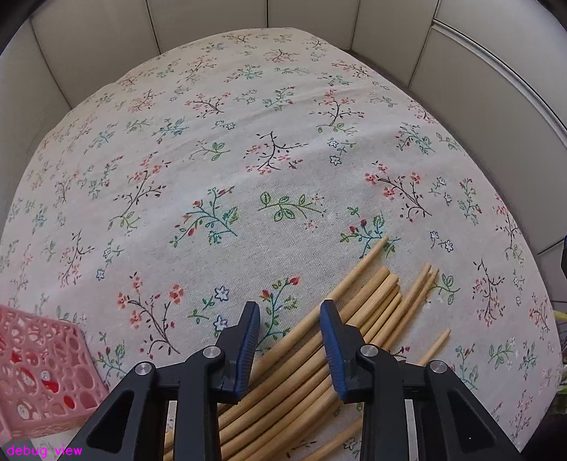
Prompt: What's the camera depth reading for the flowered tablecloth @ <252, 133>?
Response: 197 millimetres.

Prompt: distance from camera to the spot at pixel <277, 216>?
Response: 157 millimetres.

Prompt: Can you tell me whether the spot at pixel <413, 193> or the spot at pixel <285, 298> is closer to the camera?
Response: The spot at pixel <285, 298>.

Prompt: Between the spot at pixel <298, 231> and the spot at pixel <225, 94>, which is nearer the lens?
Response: The spot at pixel <298, 231>.

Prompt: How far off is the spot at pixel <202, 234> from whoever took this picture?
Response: 150 millimetres.

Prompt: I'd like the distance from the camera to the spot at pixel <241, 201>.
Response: 162 millimetres.

